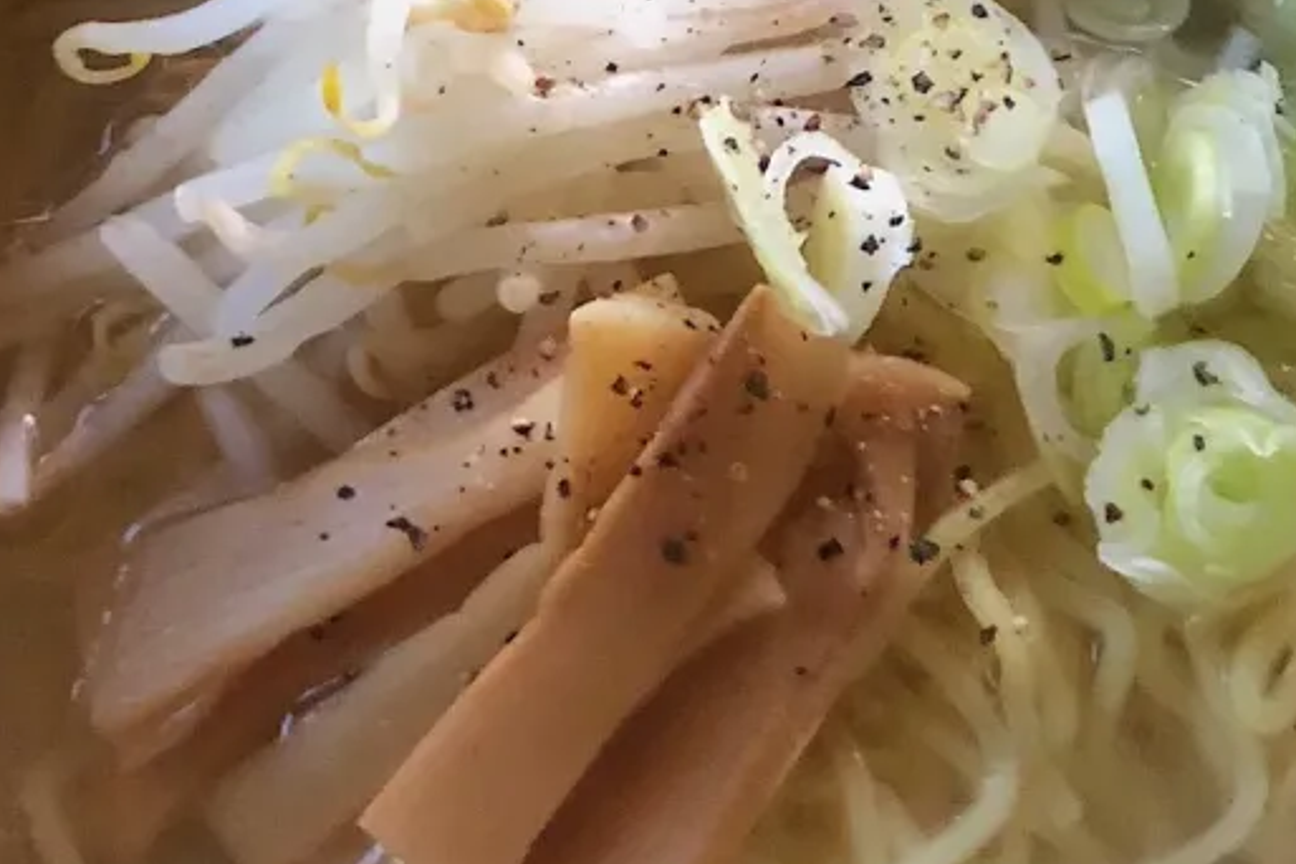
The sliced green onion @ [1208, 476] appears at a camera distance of 34.4cm.
